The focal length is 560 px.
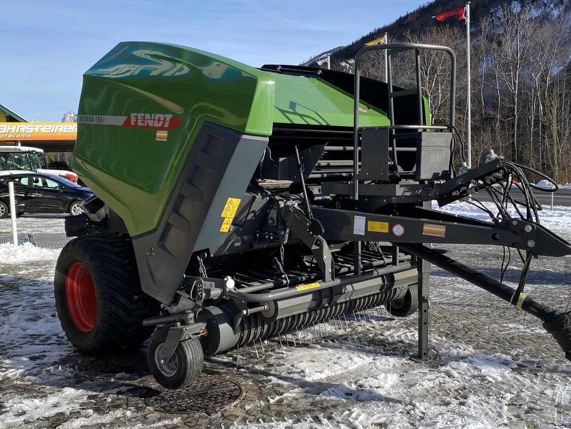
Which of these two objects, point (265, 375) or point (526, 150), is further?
point (526, 150)

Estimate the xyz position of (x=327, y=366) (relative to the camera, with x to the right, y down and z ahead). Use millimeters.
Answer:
(301, 1094, 4051)

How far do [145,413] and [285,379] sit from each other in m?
0.98

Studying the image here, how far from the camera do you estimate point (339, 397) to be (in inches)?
139

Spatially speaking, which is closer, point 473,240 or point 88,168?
point 473,240

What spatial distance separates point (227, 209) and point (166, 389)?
4.15ft

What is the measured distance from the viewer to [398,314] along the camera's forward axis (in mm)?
5319

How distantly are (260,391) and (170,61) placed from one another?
224 centimetres

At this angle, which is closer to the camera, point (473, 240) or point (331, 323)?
point (473, 240)

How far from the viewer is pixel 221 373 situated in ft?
13.1

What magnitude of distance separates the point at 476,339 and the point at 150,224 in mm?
2804

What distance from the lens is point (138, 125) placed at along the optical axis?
12.6 ft

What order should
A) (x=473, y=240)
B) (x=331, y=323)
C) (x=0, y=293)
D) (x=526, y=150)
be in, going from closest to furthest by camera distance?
(x=473, y=240) → (x=331, y=323) → (x=0, y=293) → (x=526, y=150)

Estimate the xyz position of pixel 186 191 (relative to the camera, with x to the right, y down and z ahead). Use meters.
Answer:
(-0.63, -0.14, 3.56)

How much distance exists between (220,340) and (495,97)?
46.1 meters

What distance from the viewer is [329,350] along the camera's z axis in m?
4.40

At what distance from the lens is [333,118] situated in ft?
14.4

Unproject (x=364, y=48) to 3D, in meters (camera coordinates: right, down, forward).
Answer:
(0.56, -1.18, 3.98)

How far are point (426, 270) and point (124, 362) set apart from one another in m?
2.38

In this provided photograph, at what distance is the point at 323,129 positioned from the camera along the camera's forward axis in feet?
14.3

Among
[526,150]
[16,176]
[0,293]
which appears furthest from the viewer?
[526,150]

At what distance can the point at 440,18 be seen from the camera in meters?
22.4

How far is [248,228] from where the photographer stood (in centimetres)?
387
